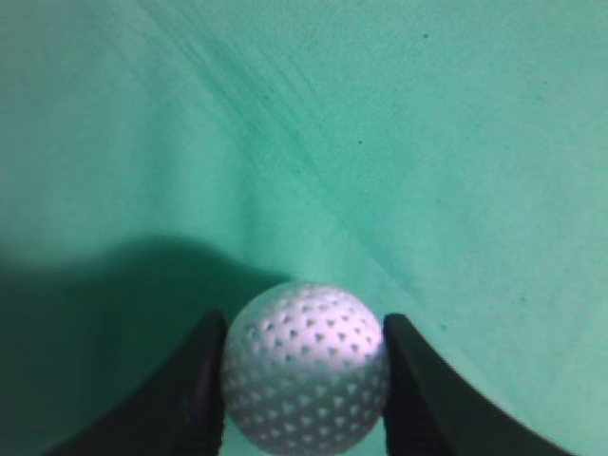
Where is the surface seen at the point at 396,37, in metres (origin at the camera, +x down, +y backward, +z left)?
(-0.066, -0.178, -0.034)

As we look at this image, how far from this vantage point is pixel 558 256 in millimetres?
174

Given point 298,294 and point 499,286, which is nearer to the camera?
point 298,294

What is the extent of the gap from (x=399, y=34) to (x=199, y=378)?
14.5 cm

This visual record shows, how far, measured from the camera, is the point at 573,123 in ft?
0.587

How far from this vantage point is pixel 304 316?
105 mm

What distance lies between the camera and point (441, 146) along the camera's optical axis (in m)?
0.179

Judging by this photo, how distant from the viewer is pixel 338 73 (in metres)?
0.174

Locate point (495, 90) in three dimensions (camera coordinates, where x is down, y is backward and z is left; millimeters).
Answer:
(-47, -182, -73)

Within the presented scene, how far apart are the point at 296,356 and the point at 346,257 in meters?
0.075

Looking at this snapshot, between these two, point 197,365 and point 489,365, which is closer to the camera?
point 197,365

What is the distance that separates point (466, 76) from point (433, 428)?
0.475 feet

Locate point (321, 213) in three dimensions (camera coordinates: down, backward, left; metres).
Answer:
(0.001, -0.171, -0.006)

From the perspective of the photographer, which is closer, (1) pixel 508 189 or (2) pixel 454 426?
(2) pixel 454 426

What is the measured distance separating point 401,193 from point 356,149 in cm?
2.4

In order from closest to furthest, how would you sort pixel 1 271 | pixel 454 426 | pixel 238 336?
pixel 454 426 < pixel 238 336 < pixel 1 271

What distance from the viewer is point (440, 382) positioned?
0.084 meters

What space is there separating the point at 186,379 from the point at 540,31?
181 millimetres

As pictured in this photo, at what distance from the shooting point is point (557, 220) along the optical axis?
175mm

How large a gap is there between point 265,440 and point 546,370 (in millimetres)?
118

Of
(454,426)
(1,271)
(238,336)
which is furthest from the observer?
(1,271)

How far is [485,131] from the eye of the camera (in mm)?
180

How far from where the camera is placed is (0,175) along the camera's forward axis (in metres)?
0.165
